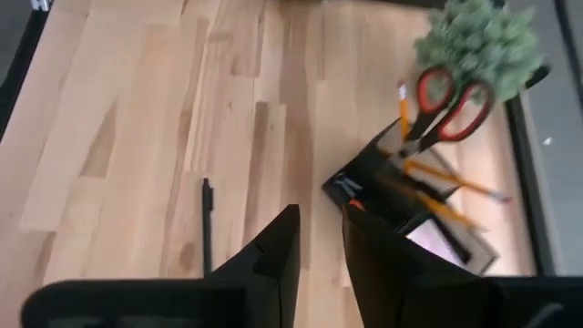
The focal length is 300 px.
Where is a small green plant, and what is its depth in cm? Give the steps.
Location: (480, 41)
Endpoints: (430, 21), (539, 64)
Size in pixels = sqrt((539 - 430)**2 + (64 - 21)**2) = 117 px
True size ~ 14.2 cm
Distance from the camera = focal length * true size / size in pixels = 300 * 14.2 / 117 = 36.4 cm
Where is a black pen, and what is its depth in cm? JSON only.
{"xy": [207, 190], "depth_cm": 38.1}
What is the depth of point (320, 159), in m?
0.42
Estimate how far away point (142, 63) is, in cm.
42.4
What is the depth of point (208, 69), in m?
0.43
